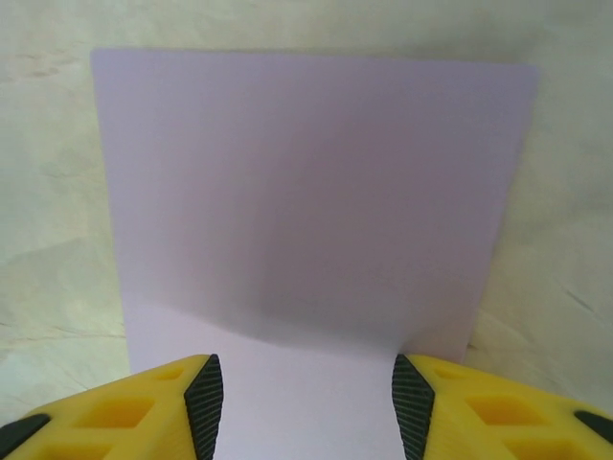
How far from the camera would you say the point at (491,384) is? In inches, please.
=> 2.8 in
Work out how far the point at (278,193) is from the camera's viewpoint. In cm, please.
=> 8.8 cm
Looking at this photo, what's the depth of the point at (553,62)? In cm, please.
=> 6.4 cm
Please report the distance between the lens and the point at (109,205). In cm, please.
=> 10.6 cm
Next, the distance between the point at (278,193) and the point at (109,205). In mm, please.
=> 52 mm
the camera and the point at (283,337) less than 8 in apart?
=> yes
